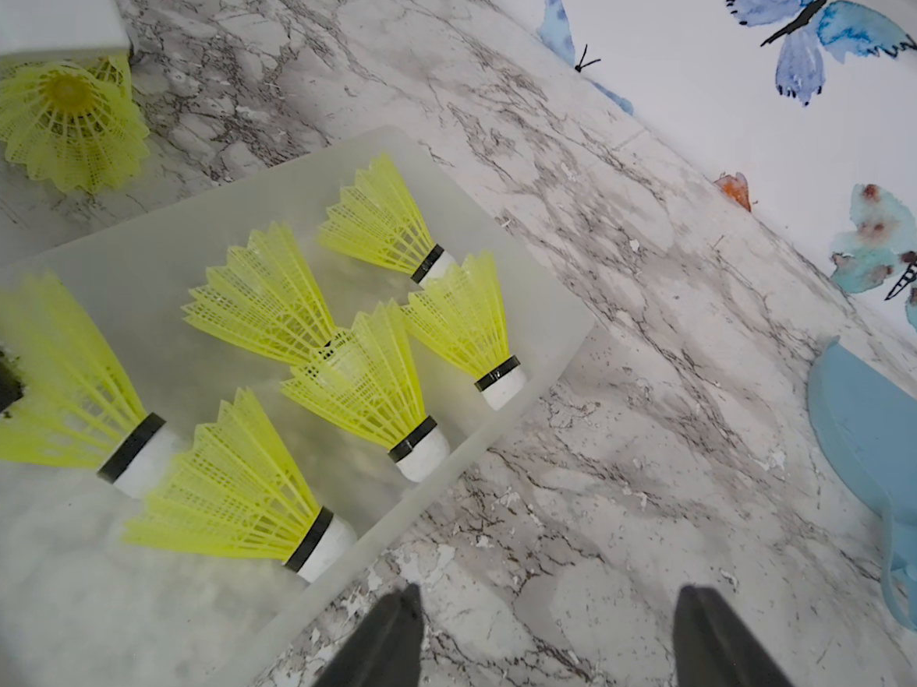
**Question:** find the forward offset of the stray shuttlecock at x=231, y=502 from the fingertips along the gripper's axis
**Answer:** 7.5 cm or so.

**Question:** Gripper pointing at the stray shuttlecock at x=231, y=502 with under 5 cm of offset from its axis? Write 1 for yes and 0 for no.
**Answer:** 0

**Question:** The gripper must shift which way to line up with the neon yellow shuttlecock at x=258, y=304, left or right?
**Answer:** Pretty sure it's left.

**Question:** Compute the depth of the neon yellow shuttlecock at x=258, y=304 in camera coordinates.
**Answer:** Depth: 23.0 cm.

